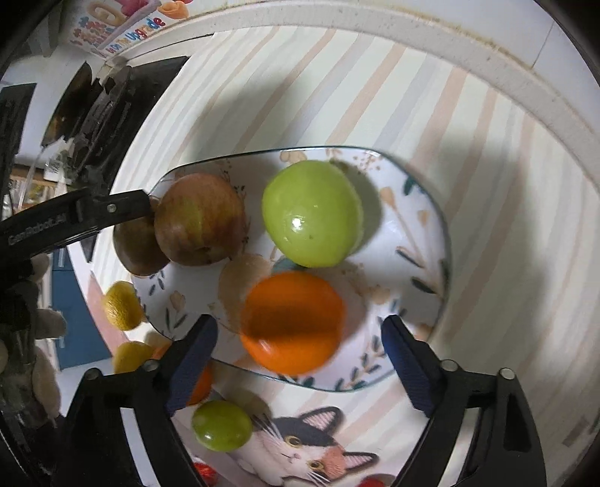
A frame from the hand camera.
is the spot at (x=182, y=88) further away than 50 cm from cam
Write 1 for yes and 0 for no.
0

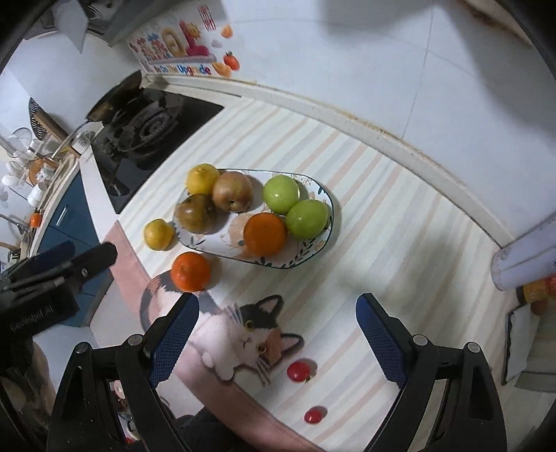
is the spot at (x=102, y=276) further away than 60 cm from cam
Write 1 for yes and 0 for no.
1

